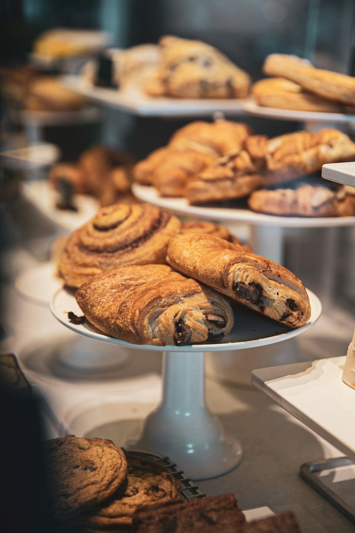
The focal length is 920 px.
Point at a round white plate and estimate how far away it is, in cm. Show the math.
Location: (236, 339)
Edges: (52, 312), (307, 329)
Span in the image = sqrt((307 - 52)^2 + (329 - 312)^2) = 256 px
True span ≈ 23.8 cm
Distance from the camera = focal length * true span / span in the image = 920 * 23.8 / 256 = 85.5 cm
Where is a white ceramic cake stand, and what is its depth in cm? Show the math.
Location: (187, 388)
Edges: (49, 303), (241, 448)
Span in the image = sqrt((241 - 49)^2 + (448 - 303)^2) = 241 px
True span ≈ 25.7 cm
Distance from the camera = focal length * true span / span in the image = 920 * 25.7 / 241 = 98.1 cm
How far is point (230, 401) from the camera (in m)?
1.14
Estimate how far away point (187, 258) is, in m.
0.87
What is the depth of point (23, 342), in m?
1.32
